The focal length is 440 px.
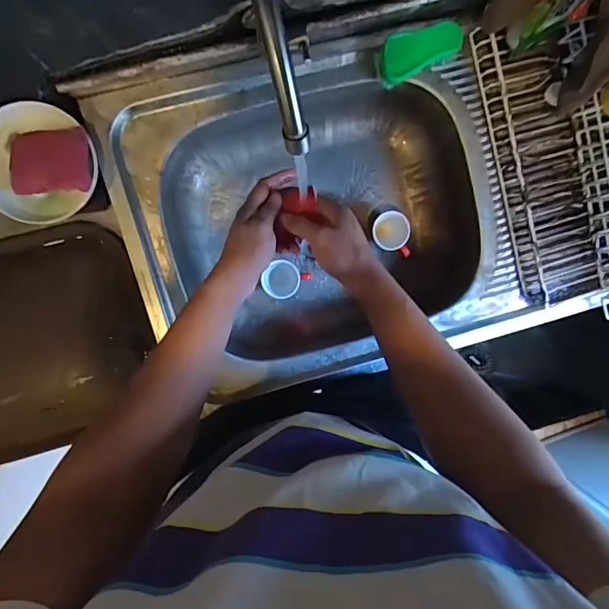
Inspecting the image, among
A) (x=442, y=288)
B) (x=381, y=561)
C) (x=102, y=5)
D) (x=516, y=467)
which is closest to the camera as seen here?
(x=381, y=561)

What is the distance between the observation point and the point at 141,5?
0.441 metres

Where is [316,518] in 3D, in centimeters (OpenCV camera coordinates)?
(0.8, 14.2, 29.1)

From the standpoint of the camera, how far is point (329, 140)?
0.751 metres

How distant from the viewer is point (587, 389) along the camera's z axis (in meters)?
1.108

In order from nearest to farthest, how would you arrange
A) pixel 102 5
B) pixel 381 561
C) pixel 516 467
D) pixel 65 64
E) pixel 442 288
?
pixel 381 561
pixel 516 467
pixel 102 5
pixel 65 64
pixel 442 288

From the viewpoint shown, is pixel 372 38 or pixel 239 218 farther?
pixel 372 38

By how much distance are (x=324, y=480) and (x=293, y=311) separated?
48.5 centimetres

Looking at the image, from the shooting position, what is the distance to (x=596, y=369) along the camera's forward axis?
106.6 centimetres

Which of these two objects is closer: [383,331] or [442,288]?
[383,331]

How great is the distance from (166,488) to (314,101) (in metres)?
0.612

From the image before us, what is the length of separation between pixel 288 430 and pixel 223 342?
0.132 metres

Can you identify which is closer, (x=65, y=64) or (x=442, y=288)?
(x=65, y=64)

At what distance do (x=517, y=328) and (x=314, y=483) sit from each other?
1.823 feet

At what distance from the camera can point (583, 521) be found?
0.988 feet

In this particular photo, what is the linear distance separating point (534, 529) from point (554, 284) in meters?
0.481

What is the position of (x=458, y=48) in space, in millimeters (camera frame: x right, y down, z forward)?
(217, -361, 619)

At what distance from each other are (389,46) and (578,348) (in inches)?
35.15

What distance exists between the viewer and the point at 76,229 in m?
0.674

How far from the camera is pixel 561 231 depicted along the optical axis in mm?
681

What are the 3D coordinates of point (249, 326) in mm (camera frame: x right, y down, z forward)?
(-99, 40, 786)

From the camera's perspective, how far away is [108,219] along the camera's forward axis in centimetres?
61.9

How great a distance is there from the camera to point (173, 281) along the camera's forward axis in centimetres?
64.4
